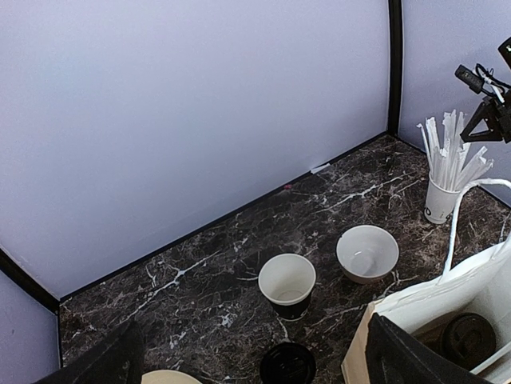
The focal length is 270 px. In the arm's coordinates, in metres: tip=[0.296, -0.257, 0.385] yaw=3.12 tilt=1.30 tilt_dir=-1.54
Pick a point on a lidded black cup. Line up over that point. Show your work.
Lidded black cup: pixel (467, 338)
Spot straight below the gripper: below the image
Error right in the image ≈ 0.231 m
Error up in the image ≈ 0.026 m
Image right, in the arm's axes = (cos(yaw), sin(yaw)) = (cos(3.12), sin(3.12)) = (-1.000, 0.022)
Image up, in the arm's axes = (-sin(yaw), cos(yaw)) = (-0.022, -1.000)
Move = error right · image right + error up · image up = 0.231 · (-1.000, 0.022) + 0.026 · (-0.022, -1.000) = (-0.232, -0.021) m
Goal = tip + move = (0.296, -0.257) + (-0.232, -0.021) = (0.064, -0.278) m
Length of the move = √((-0.232)² + (-0.021)²) = 0.233 m
Lined up already (within 0.02 m)? 0.233 ≥ 0.02, so no
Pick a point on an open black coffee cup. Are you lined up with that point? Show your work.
Open black coffee cup: pixel (287, 285)
Spot straight below the gripper: below the image
Error right in the image ≈ 0.006 m
Error up in the image ≈ 0.197 m
Image right, in the arm's axes = (cos(yaw), sin(yaw)) = (cos(3.12), sin(3.12)) = (-1.000, 0.022)
Image up, in the arm's axes = (-sin(yaw), cos(yaw)) = (-0.022, -1.000)
Move = error right · image right + error up · image up = 0.006 · (-1.000, 0.022) + 0.197 · (-0.022, -1.000) = (-0.010, -0.197) m
Goal = tip + move = (0.296, -0.257) + (-0.010, -0.197) = (0.286, -0.454) m
Length of the move = √((-0.010)² + (-0.197)²) = 0.197 m
Lined up (within 0.02 m)? 0.197 ≥ 0.02, so no
